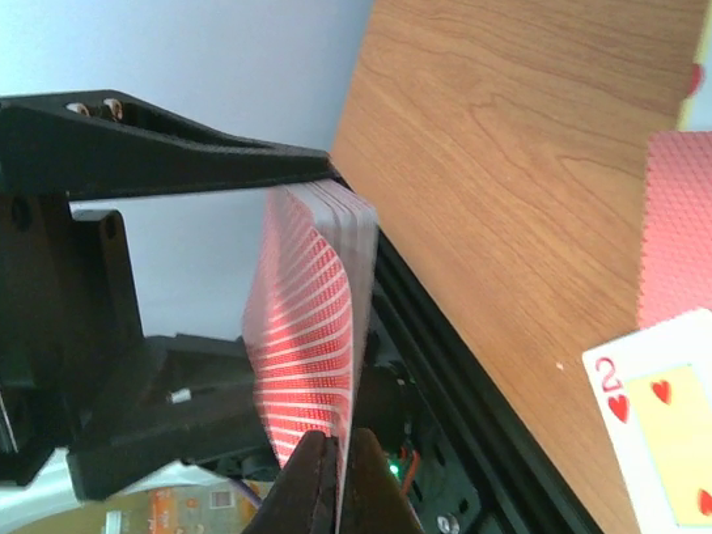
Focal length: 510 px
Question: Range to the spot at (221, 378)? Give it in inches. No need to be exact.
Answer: ~7 in

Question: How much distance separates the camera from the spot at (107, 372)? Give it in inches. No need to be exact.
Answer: ~6 in

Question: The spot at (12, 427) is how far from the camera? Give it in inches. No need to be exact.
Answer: ~5 in

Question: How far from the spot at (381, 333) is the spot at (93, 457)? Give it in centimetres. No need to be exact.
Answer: ~29 cm

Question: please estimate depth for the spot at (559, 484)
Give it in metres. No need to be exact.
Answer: ~0.26 m

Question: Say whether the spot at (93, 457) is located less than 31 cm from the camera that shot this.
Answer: yes

